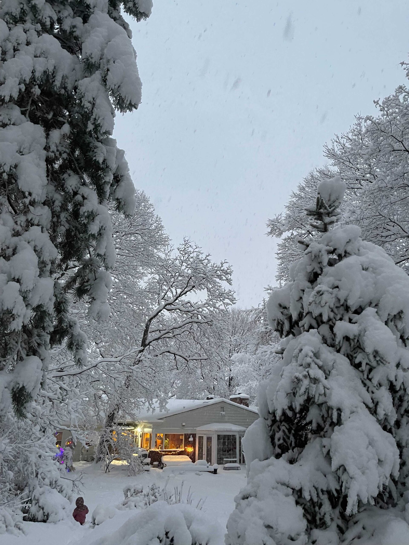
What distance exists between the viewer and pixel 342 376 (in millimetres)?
2924

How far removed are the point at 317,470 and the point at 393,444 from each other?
0.56 m

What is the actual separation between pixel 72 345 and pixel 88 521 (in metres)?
7.10

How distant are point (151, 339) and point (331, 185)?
16.5 meters

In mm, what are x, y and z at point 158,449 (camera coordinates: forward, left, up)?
(24500, 2897, -11142)

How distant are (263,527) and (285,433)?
730 mm

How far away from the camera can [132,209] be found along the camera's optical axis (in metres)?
5.08

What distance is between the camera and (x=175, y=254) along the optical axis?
797 inches

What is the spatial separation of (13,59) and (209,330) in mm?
16443

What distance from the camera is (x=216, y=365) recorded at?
20.3 metres

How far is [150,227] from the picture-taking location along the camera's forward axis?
19.2 meters

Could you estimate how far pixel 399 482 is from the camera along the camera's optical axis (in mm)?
2896

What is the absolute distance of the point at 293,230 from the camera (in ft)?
53.9

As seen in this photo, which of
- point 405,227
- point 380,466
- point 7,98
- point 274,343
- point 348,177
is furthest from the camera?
point 274,343

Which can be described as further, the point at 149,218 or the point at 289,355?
the point at 149,218

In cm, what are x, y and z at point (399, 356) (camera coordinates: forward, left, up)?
(286, -143, -62)

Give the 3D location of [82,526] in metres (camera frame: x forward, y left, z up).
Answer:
(9.04, 2.84, -5.89)

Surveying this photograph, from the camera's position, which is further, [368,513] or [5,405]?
[5,405]

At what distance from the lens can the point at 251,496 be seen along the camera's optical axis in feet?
9.48

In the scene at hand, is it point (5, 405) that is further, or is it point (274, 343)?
point (274, 343)

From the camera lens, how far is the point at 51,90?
4.74 metres

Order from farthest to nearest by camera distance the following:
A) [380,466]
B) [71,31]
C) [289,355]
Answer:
[71,31] → [289,355] → [380,466]

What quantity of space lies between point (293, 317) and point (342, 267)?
613 millimetres
